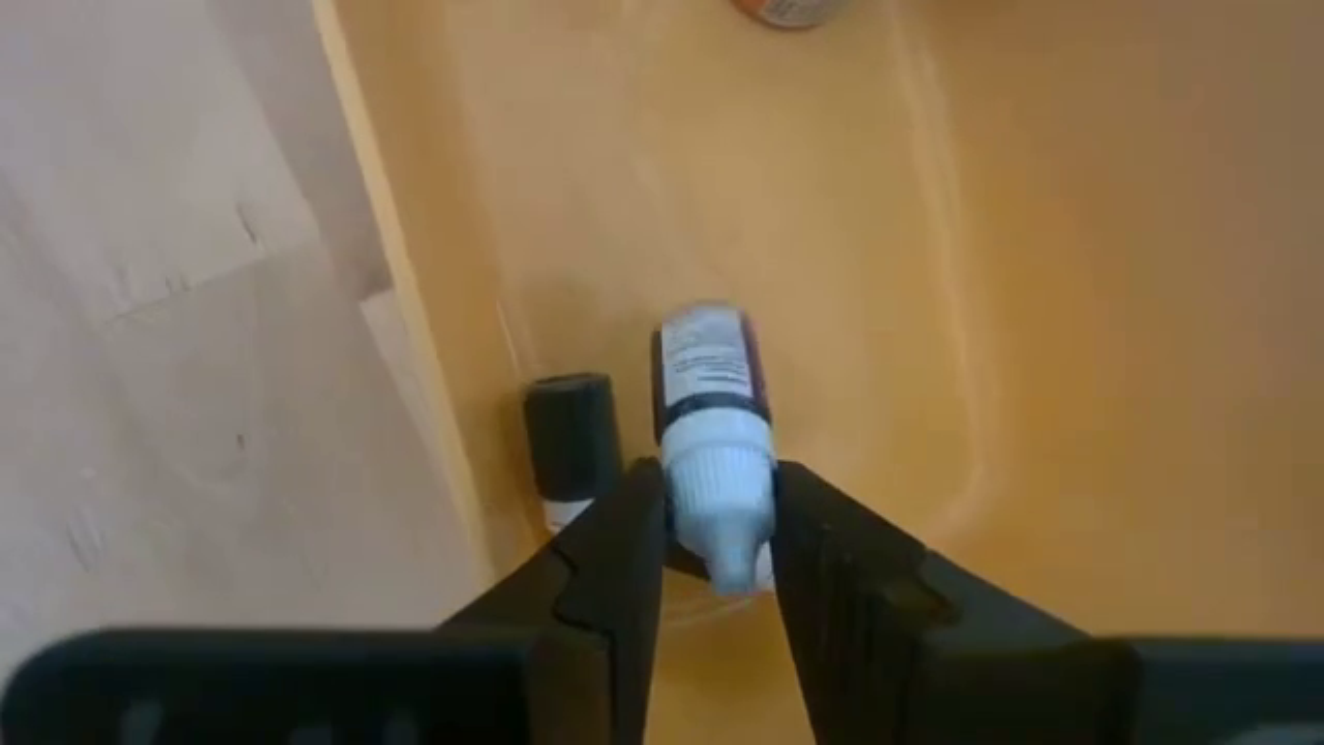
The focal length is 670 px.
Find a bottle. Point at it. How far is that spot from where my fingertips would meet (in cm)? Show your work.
Where the fingertips would meet: at (726, 487), depth ≈ 10.9 cm
Bottle: at (710, 414), depth ≈ 9.9 cm
Forward = object depth - fingertip depth = 9.9 - 10.9 = -1.0 cm
Right of the fingertips ≈ -0.3 cm
Down from the fingertips ≈ -1.2 cm
Total distance = √(forward² + right² + down²) = √((-1.0)² + (-0.3)² + (-1.2)²) = 1.6 cm
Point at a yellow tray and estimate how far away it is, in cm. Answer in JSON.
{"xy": [1076, 311], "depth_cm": 15.3}
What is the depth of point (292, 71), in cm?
13.6
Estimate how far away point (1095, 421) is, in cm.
15.4
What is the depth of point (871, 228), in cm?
16.1
